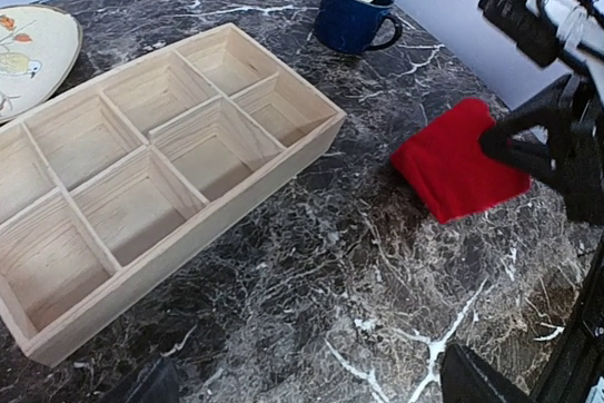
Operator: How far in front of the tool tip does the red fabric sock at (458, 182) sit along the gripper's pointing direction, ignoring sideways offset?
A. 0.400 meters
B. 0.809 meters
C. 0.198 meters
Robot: C
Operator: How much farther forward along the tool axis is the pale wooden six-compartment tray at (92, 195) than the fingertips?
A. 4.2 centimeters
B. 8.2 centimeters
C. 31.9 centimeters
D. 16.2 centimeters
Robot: D
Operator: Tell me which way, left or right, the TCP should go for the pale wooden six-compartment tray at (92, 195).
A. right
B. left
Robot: B
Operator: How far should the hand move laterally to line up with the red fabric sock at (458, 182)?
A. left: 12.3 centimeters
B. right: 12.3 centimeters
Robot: B
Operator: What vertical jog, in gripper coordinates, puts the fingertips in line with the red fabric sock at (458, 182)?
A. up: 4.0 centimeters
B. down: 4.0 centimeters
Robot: B
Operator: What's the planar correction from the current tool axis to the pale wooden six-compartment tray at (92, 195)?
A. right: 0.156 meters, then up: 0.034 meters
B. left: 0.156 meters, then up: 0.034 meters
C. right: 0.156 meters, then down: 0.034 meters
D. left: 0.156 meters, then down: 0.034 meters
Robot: D
